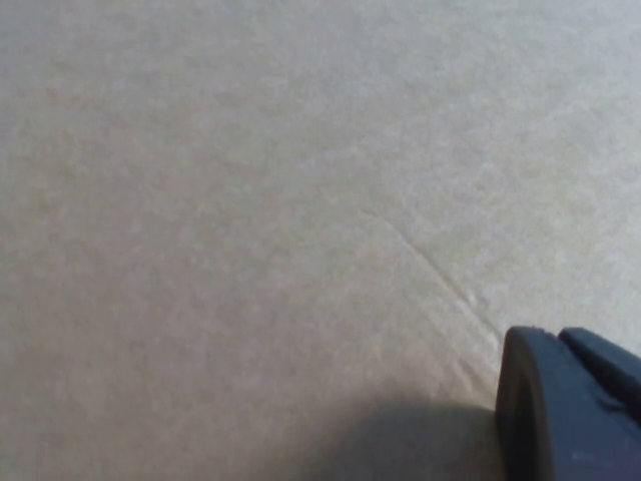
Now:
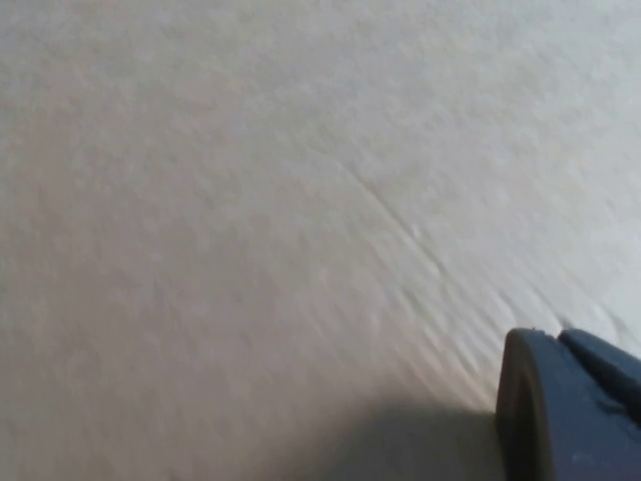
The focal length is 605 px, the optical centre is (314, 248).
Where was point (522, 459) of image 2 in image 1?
on the gripper
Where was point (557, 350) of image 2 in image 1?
on the gripper
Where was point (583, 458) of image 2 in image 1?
on the gripper
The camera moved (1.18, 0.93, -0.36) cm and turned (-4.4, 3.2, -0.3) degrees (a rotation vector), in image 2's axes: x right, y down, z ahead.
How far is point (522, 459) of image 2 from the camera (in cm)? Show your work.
Match in image 1: it moves with the camera, so can't triangulate
Depth by eye ≈ 10.2 cm
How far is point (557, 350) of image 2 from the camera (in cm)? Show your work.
Match in image 1: it moves with the camera, so can't triangulate
Depth by eye ≈ 10.6 cm
